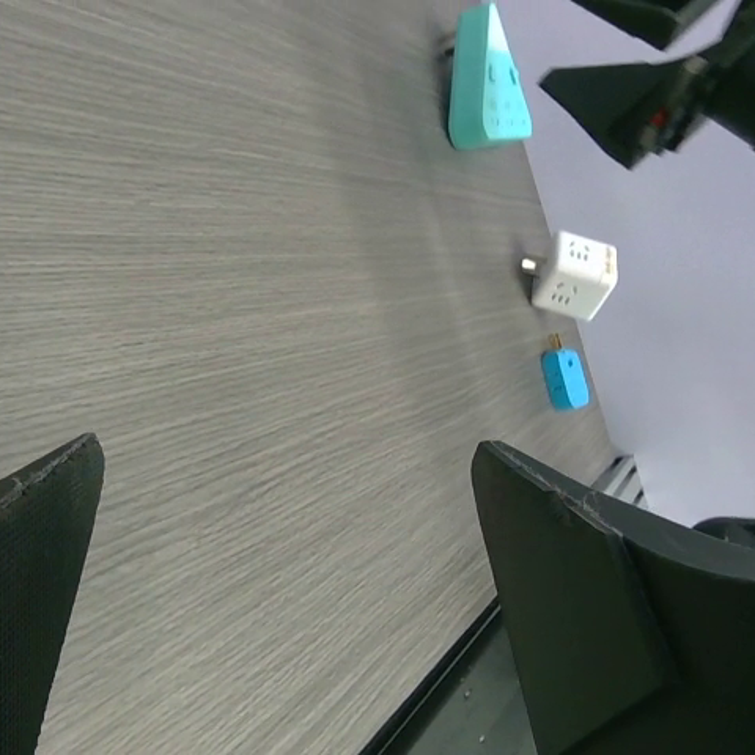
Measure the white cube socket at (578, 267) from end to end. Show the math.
Actual span ≈ 6.9 cm
Endpoints: (565, 314), (587, 240)
Span in pixels = √((587 - 565)² + (314 - 240)²) = 77 px
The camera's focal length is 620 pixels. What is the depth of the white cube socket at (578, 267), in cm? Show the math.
Depth = focal length × actual span / span in pixels = 620 × 6.9 / 77 = 55.6 cm
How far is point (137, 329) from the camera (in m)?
0.232
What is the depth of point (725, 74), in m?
0.322
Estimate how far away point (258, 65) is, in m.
0.332
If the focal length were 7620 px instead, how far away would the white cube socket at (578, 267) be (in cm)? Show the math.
Depth = focal length × actual span / span in pixels = 7620 × 6.9 / 77 = 682.8 cm
